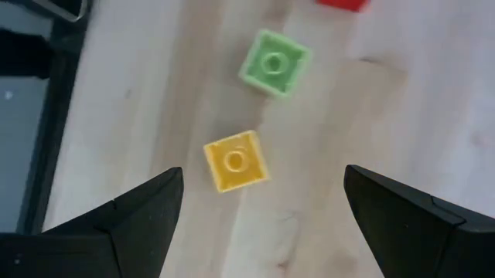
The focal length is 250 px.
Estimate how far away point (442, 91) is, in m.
0.17
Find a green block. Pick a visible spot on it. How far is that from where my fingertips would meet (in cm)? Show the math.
Where the fingertips would meet: pixel (270, 180), depth ≈ 10.9 cm
Green block: pixel (277, 59), depth ≈ 15.6 cm
Forward = object depth - fingertip depth = 15.6 - 10.9 = 4.7 cm
Right of the fingertips ≈ 0.9 cm
Down from the fingertips ≈ -6.7 cm
Distance = sqrt(forward^2 + right^2 + down^2) = sqrt(4.7^2 + 0.9^2 + (-6.7)^2) = 8.2 cm
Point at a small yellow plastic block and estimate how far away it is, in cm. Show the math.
Position in the image: (236, 161)
Edges: (211, 170), (260, 154)
Span in the image = sqrt((260 - 211)^2 + (170 - 154)^2) = 52 px
Real span ≈ 3.2 cm
Depth = focal length * real span / span in the image = 250 * 3.2 / 52 = 15.4 cm
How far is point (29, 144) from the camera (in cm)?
18.7
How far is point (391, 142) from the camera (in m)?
0.17
